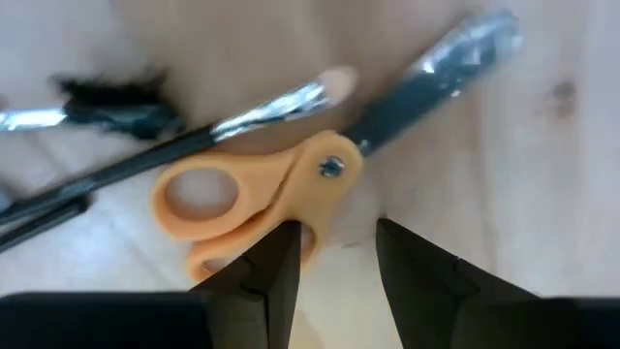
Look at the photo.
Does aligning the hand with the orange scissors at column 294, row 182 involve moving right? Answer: no
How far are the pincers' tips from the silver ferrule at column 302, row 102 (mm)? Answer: 48
